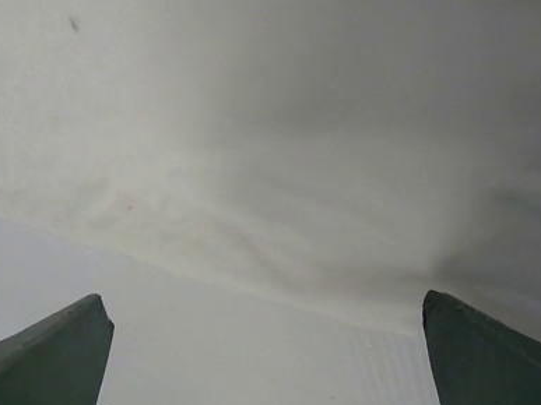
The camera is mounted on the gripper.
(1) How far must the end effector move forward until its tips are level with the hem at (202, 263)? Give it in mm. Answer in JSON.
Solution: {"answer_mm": 54}
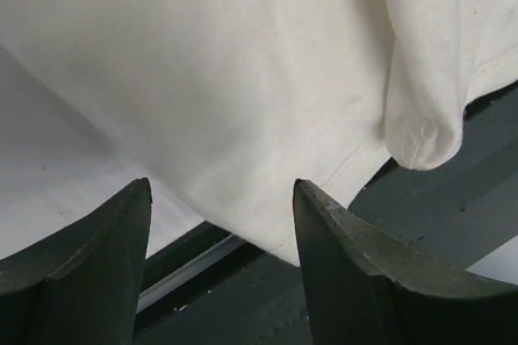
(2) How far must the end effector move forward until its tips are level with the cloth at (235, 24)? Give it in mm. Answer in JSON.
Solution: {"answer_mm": 32}
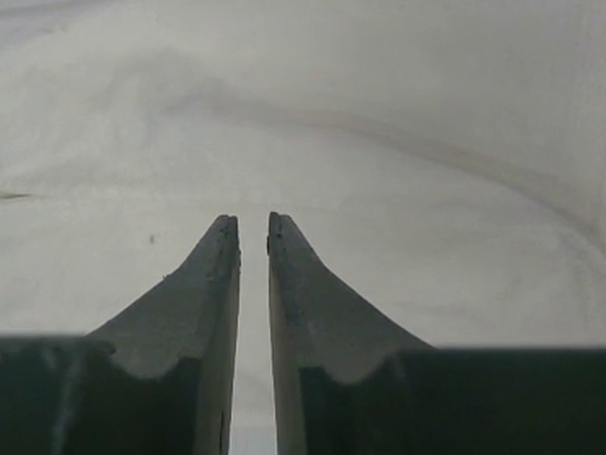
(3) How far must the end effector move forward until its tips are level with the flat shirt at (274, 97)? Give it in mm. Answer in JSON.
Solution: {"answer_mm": 129}
